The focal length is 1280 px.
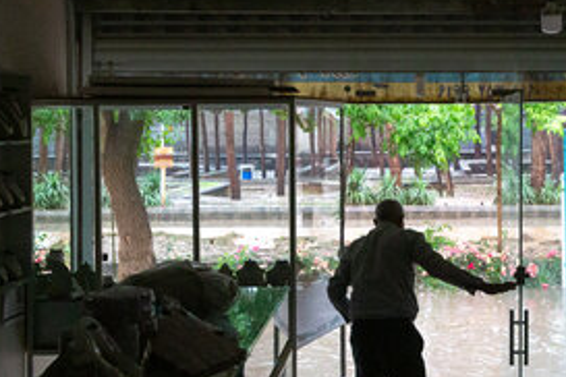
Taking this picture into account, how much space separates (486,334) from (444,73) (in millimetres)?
4449

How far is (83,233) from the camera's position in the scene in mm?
7271

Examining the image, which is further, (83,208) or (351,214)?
(351,214)

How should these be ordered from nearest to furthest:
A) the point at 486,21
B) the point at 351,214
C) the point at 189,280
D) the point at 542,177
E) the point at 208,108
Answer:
the point at 189,280
the point at 208,108
the point at 486,21
the point at 542,177
the point at 351,214

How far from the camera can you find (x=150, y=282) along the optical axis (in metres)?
4.39

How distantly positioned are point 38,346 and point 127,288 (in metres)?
3.76

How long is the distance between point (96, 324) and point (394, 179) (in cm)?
1038

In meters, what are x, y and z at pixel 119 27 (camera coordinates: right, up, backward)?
(-0.98, 0.96, -7.84)

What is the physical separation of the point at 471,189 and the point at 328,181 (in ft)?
22.2

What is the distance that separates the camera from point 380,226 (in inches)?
261

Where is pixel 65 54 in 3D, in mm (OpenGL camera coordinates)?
(-1242, 764, -7520)

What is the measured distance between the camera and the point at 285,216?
6384mm

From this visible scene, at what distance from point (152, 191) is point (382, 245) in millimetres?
1220

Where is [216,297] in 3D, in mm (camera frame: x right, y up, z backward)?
(-235, -388, -4572)

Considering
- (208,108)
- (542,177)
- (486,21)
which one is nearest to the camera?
(208,108)

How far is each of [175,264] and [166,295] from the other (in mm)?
494

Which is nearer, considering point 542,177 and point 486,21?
point 486,21

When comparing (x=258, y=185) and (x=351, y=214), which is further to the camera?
(x=351, y=214)

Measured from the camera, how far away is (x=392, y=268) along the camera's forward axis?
6565 millimetres

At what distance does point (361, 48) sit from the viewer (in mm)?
7827

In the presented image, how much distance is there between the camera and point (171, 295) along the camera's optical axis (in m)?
4.42

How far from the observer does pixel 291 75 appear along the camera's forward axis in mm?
7936

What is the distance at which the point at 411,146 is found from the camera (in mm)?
11841
